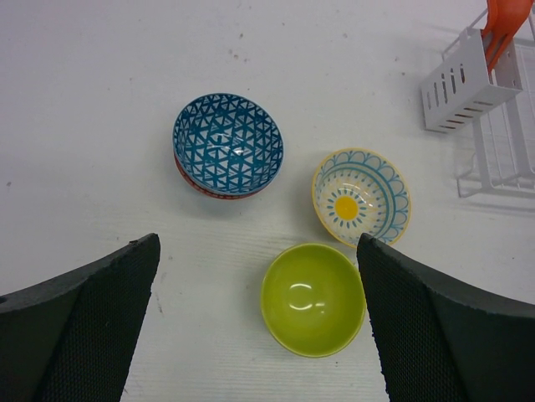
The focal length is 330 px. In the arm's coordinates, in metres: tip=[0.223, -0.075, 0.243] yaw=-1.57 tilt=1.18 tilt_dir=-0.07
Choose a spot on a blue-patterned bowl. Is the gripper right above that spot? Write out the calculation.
Blue-patterned bowl: at (227, 141)
Spot straight below the gripper: (224, 292)
Error right in the image ~ -0.007 m
Error up in the image ~ 0.172 m
Image right, in the arm's axes = (cos(yaw), sin(yaw)) = (cos(-1.57), sin(-1.57)) = (0.001, -1.000)
Image up, in the arm's axes = (-sin(yaw), cos(yaw)) = (1.000, 0.001)
Move = error right * image right + error up * image up = -0.007 * (0.001, -1.000) + 0.172 * (1.000, 0.001) = (0.172, 0.007) m
Goal = tip + move = (0.223, -0.075) + (0.172, 0.007) = (0.395, -0.068) m
Distance to move = sqrt(0.172**2 + 0.007**2) = 0.172 m
Lined up (within 0.02 m)? 0.172 >= 0.02, so no
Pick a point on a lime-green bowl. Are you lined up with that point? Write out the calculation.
Lime-green bowl: at (313, 301)
Spot straight below the gripper: (224, 292)
Error right in the image ~ 0.098 m
Error up in the image ~ -0.010 m
Image right, in the arm's axes = (cos(yaw), sin(yaw)) = (cos(-1.57), sin(-1.57)) = (0.001, -1.000)
Image up, in the arm's axes = (-sin(yaw), cos(yaw)) = (1.000, 0.001)
Move = error right * image right + error up * image up = 0.098 * (0.001, -1.000) + (-0.010) * (1.000, 0.001) = (-0.010, -0.098) m
Goal = tip + move = (0.223, -0.075) + (-0.010, -0.098) = (0.213, -0.173) m
Distance to move = sqrt((-0.010)**2 + (-0.098)**2) = 0.099 m
Lined up (within 0.02 m)? 0.099 >= 0.02, so no
